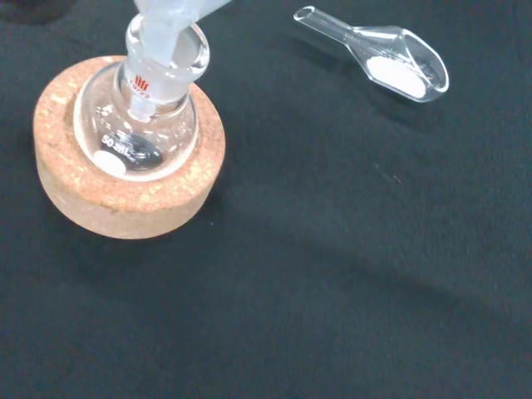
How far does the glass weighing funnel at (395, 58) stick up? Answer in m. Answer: around 0.026 m
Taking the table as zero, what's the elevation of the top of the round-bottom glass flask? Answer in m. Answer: around 0.085 m
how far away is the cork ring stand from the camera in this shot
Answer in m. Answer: around 0.195 m
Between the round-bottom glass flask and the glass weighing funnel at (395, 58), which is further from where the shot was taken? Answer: the glass weighing funnel
